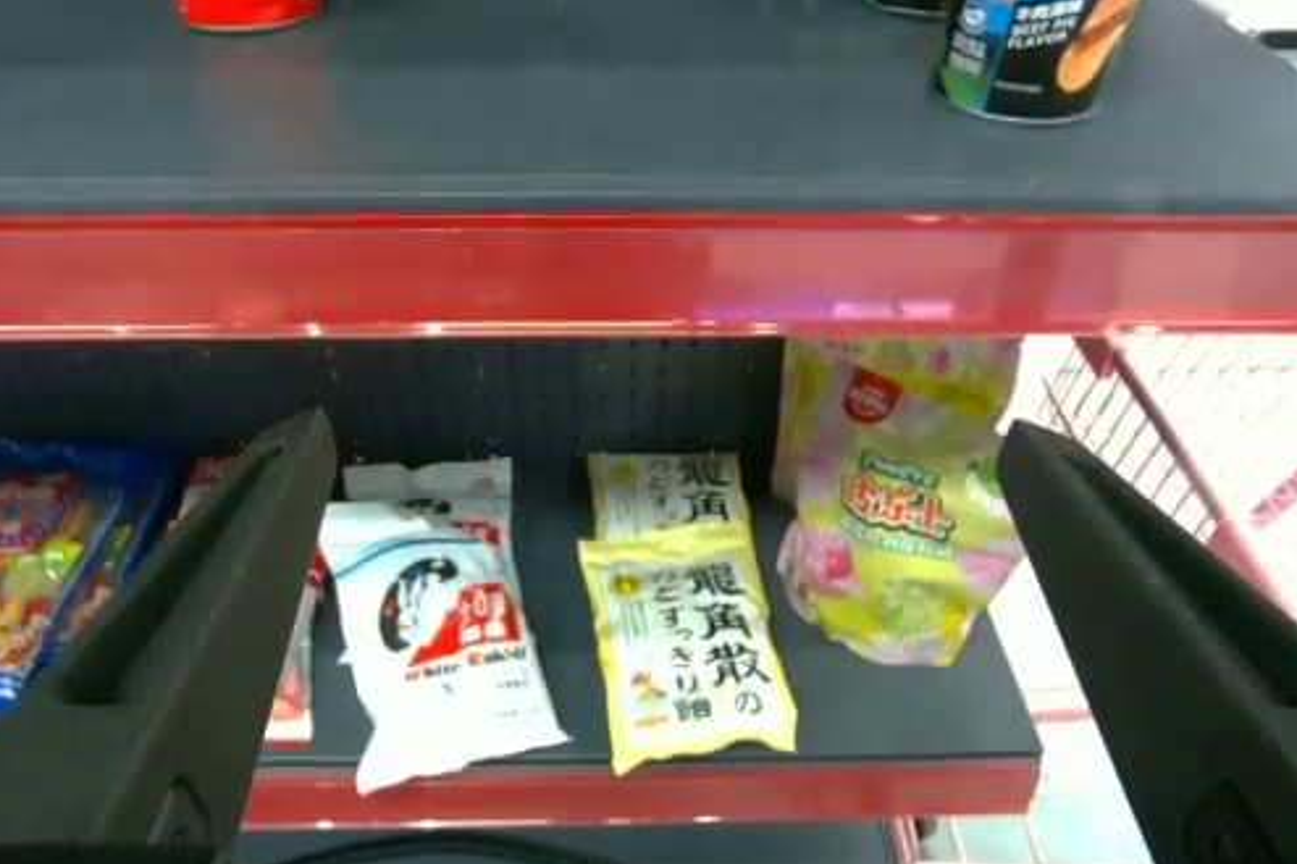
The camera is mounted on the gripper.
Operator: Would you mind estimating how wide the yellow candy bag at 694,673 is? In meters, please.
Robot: 0.116 m
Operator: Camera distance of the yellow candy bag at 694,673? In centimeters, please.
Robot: 56.8 cm
